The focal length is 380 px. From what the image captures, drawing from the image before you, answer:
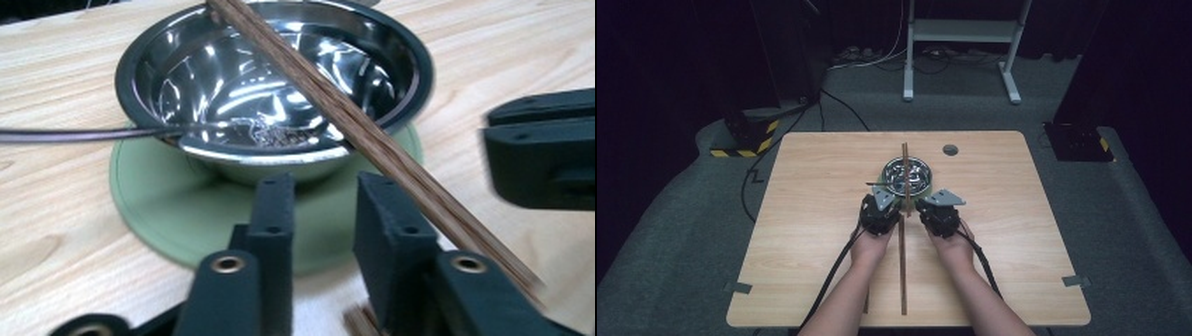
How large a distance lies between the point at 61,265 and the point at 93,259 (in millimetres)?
14

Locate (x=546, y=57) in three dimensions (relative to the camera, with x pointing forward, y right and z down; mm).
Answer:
(277, 176, -78)

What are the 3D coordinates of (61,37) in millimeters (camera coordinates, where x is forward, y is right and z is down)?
(292, -182, -100)

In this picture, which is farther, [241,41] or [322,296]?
[241,41]

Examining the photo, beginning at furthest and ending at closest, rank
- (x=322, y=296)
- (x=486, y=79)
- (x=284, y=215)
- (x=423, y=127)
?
1. (x=486, y=79)
2. (x=423, y=127)
3. (x=322, y=296)
4. (x=284, y=215)

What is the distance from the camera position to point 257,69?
0.218 m

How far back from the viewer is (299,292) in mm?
148

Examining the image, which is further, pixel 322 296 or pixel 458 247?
pixel 322 296

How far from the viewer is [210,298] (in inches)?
2.39

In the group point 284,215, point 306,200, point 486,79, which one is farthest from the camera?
point 486,79

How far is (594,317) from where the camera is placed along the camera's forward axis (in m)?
0.143

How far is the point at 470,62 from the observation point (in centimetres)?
27.1

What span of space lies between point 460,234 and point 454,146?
0.136 metres

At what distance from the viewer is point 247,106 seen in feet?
0.680

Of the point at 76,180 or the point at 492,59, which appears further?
the point at 492,59

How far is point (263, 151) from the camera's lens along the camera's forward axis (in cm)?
12.9

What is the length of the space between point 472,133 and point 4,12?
77.60 inches

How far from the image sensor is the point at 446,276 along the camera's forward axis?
0.065 metres

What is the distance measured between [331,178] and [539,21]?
25.4 cm

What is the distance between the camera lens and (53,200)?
179 millimetres

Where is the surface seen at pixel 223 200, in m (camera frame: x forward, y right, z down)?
(0.175, -0.035, 0.015)

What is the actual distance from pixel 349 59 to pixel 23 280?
0.185m
